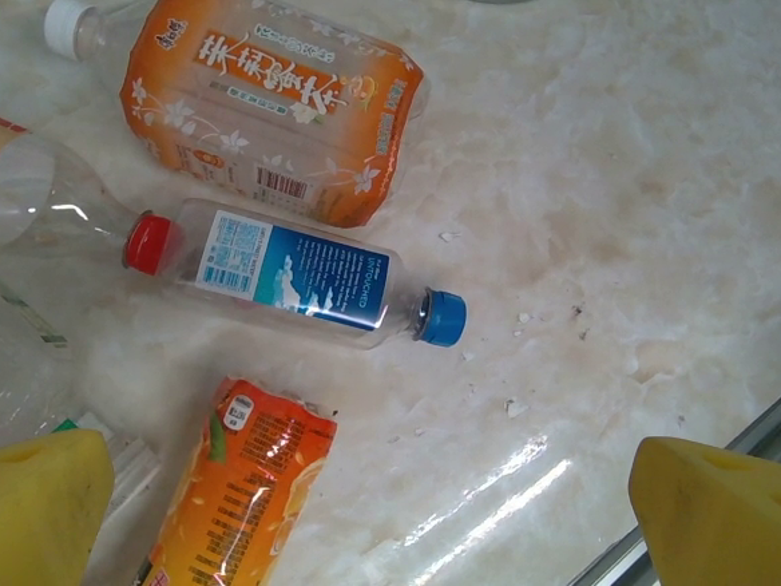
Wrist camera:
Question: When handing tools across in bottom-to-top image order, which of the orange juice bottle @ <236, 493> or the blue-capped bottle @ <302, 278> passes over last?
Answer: The blue-capped bottle

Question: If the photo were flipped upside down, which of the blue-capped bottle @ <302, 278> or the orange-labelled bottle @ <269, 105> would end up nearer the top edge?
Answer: The blue-capped bottle

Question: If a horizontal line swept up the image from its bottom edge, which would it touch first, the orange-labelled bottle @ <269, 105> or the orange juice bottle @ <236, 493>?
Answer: The orange juice bottle

